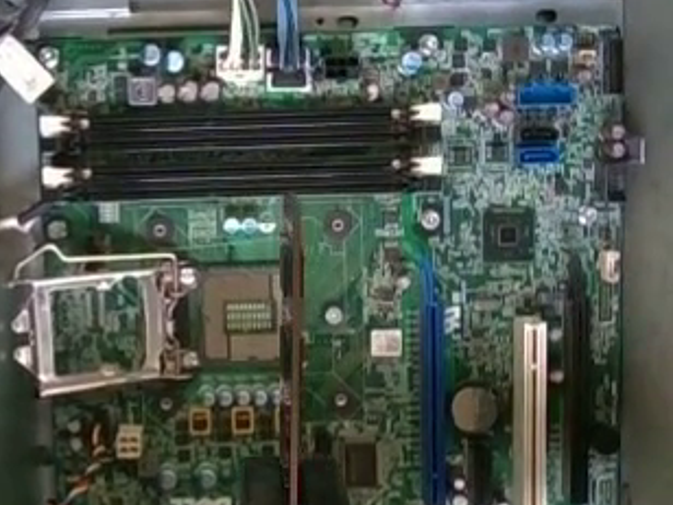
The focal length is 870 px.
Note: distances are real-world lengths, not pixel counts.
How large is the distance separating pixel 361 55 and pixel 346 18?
0.023 metres

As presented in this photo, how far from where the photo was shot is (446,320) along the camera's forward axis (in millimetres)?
377

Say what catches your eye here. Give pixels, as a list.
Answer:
- ram (291, 342)

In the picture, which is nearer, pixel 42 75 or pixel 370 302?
pixel 42 75

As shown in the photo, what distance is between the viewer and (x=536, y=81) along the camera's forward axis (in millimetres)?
365

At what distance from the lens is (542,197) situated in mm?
373

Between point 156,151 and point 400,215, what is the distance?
10.5 cm

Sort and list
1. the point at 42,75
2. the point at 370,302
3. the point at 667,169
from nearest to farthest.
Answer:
the point at 42,75, the point at 667,169, the point at 370,302

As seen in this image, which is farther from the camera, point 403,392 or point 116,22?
point 403,392

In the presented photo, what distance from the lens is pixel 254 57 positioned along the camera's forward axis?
325 millimetres

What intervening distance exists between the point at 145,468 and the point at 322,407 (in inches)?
3.16

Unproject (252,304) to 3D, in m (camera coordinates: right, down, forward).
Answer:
(-0.036, 0.022, 0.365)

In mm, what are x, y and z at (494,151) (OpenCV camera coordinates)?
(65, -42, 368)

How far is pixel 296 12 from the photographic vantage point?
33.2 centimetres

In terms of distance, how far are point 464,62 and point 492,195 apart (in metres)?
0.057

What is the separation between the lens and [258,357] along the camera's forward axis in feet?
1.201

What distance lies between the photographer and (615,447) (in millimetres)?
386

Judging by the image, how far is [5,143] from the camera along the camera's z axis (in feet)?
1.152
